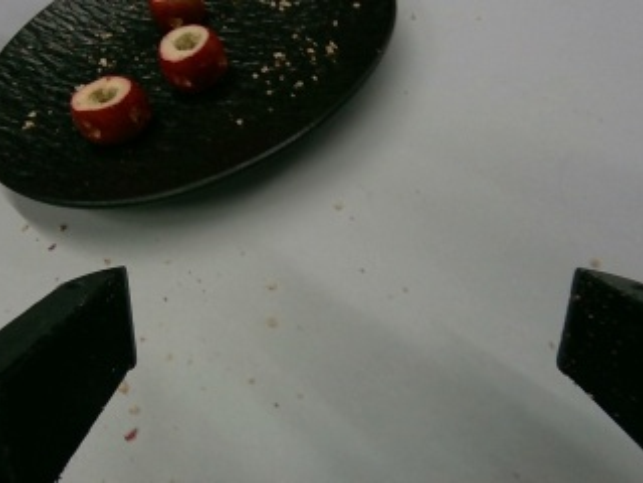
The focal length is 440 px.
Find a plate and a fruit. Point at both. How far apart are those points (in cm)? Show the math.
Plate: at (181, 151), depth ~ 17.8 cm
Fruit: at (111, 107), depth ~ 17.6 cm
Difference in the image plane ~ 3.3 cm
Depth difference = 17.8 - 17.6 = 0.2 cm
Straight-line distance = sqrt(difference in the image plane**2 + depth difference**2) = sqrt(3.3**2 + 0.2**2) = 3.3 cm
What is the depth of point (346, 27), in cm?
19.7
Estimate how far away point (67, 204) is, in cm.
16.1
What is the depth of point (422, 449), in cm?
11.6
